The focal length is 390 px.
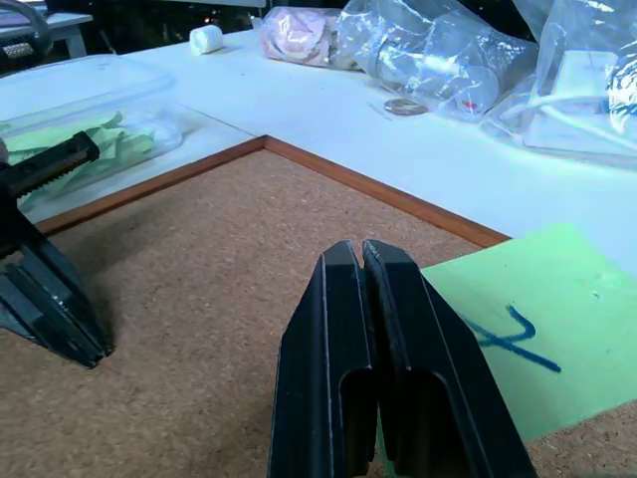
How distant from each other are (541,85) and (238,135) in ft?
0.936

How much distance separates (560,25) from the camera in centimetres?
34.1

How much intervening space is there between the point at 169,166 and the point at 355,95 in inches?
10.12

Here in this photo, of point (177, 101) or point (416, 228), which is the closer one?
point (416, 228)

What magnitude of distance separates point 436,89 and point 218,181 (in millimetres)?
290

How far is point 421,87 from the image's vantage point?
459 millimetres

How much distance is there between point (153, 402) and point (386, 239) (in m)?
0.153

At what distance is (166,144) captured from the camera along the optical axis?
0.376 metres

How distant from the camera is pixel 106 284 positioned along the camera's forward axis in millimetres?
210

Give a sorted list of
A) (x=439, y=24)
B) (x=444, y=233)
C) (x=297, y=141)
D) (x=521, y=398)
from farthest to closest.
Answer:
(x=439, y=24)
(x=297, y=141)
(x=444, y=233)
(x=521, y=398)

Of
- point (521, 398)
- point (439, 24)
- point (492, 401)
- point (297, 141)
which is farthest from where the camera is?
point (439, 24)

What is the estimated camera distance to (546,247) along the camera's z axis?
4.75 inches

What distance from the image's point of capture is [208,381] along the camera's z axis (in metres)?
0.164

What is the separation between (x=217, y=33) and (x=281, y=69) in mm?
189

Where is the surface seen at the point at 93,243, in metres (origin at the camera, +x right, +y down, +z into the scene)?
(-0.137, 0.003, 0.240)

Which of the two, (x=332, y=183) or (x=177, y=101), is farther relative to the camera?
(x=177, y=101)

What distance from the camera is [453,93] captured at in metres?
0.435

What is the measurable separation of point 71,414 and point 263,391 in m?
0.075

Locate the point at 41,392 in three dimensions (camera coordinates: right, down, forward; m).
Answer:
(-0.113, 0.063, 0.159)

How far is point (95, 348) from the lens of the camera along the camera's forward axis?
168mm

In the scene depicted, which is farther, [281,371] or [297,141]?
[297,141]

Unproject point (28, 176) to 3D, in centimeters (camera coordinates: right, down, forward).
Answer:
(-13.8, -3.0, 18.6)

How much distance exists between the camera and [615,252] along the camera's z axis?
0.239 metres
